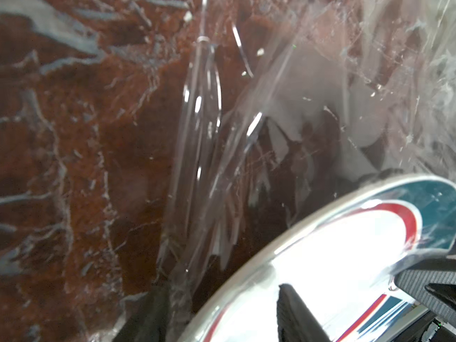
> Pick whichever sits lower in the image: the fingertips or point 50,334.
Point 50,334.
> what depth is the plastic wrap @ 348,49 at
11.4 centimetres.
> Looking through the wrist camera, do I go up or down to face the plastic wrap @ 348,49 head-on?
Up.
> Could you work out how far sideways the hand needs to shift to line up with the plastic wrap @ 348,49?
6.1 centimetres right.
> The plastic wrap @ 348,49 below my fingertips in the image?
No.
